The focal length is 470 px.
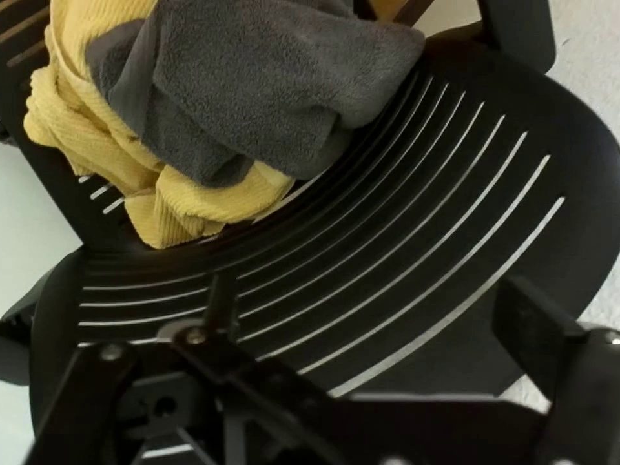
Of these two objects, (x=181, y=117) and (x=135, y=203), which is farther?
(x=135, y=203)

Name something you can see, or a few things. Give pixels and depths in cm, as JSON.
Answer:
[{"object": "dark grey towel", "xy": [268, 84], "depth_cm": 41.7}, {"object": "yellow towel", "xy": [88, 130], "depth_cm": 54.3}]

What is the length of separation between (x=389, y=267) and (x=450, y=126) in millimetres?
134

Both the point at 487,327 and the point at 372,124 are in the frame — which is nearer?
the point at 487,327

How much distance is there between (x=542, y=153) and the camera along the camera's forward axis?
33.8cm

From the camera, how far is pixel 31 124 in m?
0.556

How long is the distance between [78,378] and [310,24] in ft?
1.323

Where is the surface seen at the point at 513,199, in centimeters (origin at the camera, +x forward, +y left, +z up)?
(34.2, -14.2, 2.3)

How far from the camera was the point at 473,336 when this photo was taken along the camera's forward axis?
1.043 feet

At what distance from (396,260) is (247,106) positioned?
187 mm

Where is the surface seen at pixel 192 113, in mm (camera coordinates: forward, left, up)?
(443, 111, 113)

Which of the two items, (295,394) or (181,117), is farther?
(181,117)

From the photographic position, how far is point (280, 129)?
16.65 inches

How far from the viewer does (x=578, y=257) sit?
30.3 cm

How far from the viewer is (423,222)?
39.0 cm

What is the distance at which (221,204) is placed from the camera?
0.514 m

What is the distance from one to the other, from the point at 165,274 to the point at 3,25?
13.69 inches

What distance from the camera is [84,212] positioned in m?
0.605
